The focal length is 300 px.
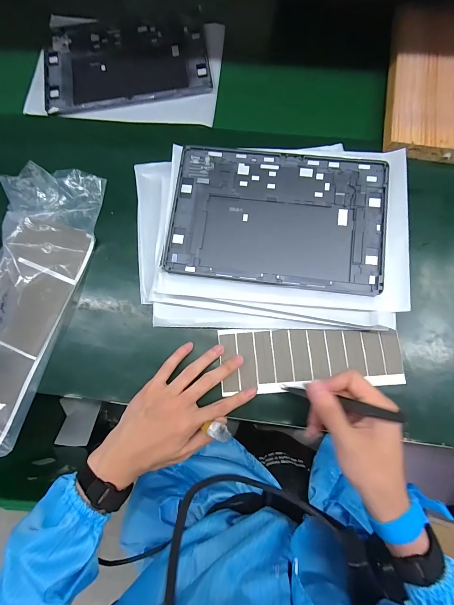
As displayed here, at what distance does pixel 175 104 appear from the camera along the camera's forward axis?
44.4 centimetres

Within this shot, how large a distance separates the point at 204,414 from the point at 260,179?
11.43 inches

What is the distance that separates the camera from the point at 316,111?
0.438 m

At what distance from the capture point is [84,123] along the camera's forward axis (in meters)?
0.436

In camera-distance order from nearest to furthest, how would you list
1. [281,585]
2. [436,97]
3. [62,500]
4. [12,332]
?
[281,585] < [62,500] < [12,332] < [436,97]

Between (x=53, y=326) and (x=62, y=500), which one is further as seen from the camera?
(x=53, y=326)

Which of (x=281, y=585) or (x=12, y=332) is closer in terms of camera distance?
(x=281, y=585)

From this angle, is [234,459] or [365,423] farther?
[234,459]

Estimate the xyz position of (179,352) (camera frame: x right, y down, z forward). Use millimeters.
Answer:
(-58, 60, 361)

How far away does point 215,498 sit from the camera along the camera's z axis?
42.7 centimetres

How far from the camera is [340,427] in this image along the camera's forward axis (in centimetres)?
26.6

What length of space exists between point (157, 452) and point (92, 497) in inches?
3.12

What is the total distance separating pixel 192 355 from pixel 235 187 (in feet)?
0.711

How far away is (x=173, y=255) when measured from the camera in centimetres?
35.9

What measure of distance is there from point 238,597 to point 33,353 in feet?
1.095

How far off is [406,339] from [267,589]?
0.295 m

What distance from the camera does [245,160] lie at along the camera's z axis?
0.378m

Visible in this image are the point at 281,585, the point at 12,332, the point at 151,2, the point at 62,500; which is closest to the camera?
the point at 281,585

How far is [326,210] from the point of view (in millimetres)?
363

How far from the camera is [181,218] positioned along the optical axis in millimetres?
369

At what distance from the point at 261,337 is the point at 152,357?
0.853ft

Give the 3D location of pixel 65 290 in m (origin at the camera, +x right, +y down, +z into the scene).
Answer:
(-0.208, -0.016, 0.383)

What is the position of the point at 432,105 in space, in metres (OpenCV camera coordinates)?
(0.276, -0.265, 0.399)
